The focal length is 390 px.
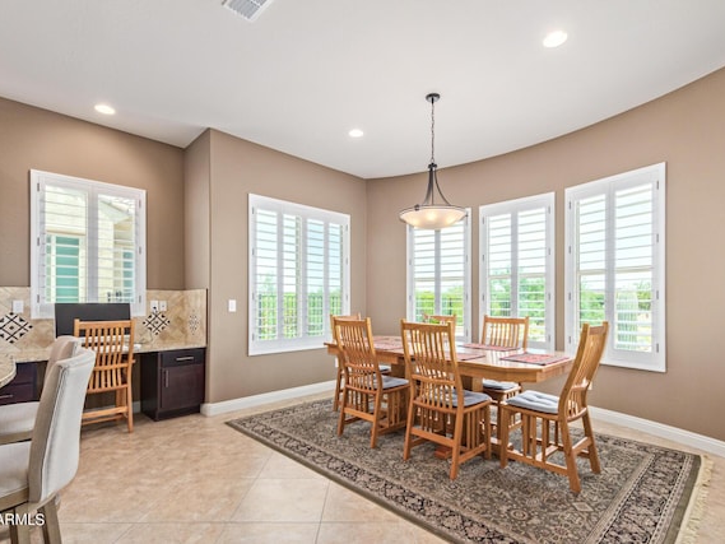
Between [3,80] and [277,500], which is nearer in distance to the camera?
[277,500]

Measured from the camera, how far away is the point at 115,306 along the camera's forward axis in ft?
12.9

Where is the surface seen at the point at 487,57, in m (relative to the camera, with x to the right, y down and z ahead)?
(0.93, -1.59, 2.93)

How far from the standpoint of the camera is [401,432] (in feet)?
11.8

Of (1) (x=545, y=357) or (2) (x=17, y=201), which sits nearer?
(1) (x=545, y=357)

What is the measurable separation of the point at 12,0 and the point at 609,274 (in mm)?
5098

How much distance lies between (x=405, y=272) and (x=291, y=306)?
1.79 m

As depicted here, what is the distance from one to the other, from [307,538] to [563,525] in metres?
1.38

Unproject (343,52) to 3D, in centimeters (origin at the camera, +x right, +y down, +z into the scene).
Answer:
(-14, -161, 289)

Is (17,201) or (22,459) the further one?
(17,201)

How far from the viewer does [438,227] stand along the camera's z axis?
3.82 metres

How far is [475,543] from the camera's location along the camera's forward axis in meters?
1.99

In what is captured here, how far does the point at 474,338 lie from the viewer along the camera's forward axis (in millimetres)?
5103

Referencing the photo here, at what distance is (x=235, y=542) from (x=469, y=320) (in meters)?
3.79

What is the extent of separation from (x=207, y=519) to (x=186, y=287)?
3.02m

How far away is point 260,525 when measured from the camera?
219cm

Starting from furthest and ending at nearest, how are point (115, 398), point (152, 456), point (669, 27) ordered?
point (115, 398)
point (152, 456)
point (669, 27)

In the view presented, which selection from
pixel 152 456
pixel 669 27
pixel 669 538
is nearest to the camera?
pixel 669 538

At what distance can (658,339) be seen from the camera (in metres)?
3.54

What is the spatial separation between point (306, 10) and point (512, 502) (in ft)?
10.7

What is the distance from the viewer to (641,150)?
12.1 ft

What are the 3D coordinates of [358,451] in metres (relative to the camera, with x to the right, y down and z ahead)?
(-0.03, 1.44, 3.16)

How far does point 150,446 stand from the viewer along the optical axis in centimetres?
332
